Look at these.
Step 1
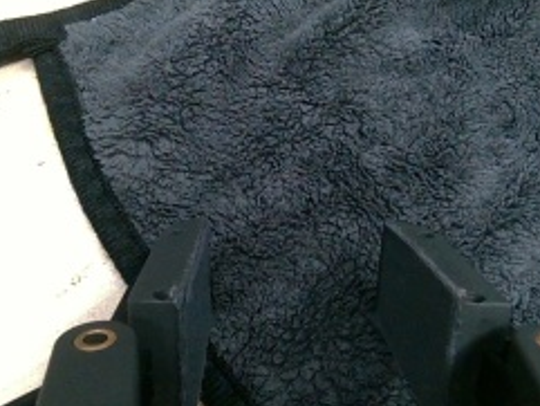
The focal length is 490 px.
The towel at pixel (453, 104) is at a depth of 13.1 centimetres.
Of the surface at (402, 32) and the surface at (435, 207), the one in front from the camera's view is the surface at (435, 207).
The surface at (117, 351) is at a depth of 6.4 centimetres.
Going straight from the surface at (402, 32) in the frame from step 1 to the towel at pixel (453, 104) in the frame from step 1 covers 3.0 centimetres.
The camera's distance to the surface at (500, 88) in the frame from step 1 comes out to 13.8 centimetres.
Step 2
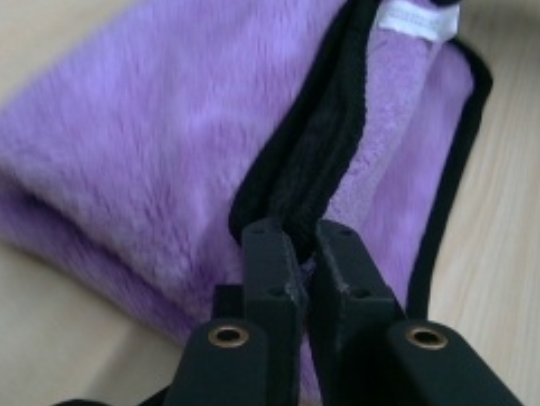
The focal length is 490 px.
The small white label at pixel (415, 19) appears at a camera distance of 19.7 centimetres.
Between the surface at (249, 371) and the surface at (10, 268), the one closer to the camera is the surface at (249, 371).
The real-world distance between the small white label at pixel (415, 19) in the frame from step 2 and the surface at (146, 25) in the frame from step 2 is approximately 10.6 centimetres.
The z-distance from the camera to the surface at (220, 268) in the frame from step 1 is 9.8 centimetres.
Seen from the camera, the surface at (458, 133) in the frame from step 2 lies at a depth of 22.8 centimetres.
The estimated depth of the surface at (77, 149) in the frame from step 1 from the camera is 12.9 centimetres.
